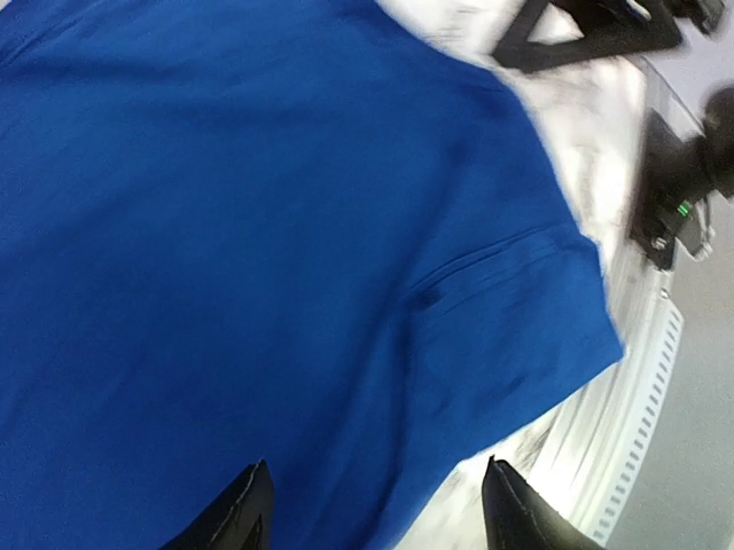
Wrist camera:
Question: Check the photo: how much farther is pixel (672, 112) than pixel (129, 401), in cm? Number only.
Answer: 20.5

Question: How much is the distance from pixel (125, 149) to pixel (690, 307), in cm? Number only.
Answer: 49.1

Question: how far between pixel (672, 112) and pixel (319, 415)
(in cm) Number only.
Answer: 53.8

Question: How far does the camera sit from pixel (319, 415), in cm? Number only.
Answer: 18.7

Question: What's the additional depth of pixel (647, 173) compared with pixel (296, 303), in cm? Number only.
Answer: 11.0

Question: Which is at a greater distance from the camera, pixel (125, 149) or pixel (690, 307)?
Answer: pixel (690, 307)

